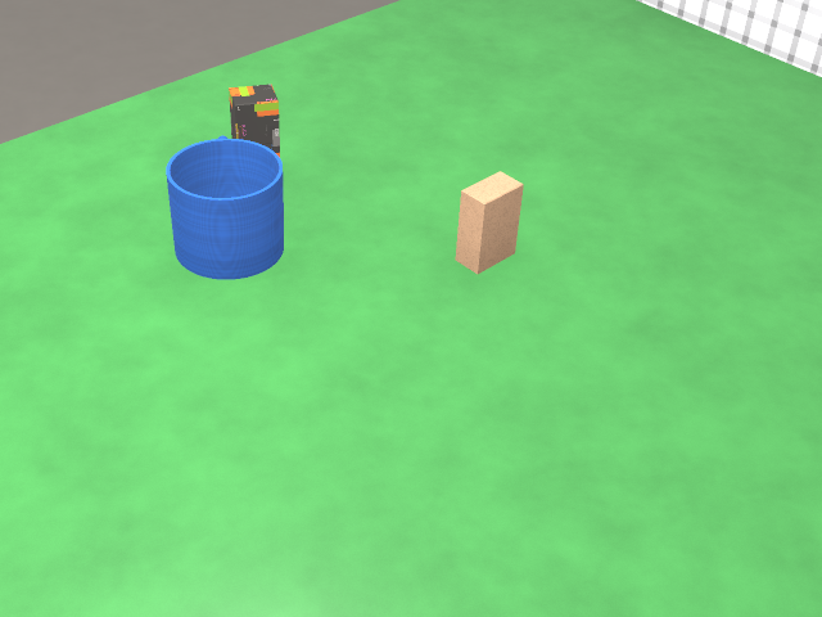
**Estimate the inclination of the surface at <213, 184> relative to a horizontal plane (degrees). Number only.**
90

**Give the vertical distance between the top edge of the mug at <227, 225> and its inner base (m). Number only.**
0.071

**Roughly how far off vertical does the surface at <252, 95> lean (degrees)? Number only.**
90

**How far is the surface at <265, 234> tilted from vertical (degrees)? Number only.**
1

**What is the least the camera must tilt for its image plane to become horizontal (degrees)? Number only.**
51

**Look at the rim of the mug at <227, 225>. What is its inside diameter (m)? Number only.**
0.085

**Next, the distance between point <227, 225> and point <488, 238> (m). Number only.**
0.207

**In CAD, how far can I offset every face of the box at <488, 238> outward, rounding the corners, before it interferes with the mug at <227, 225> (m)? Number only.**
0.142

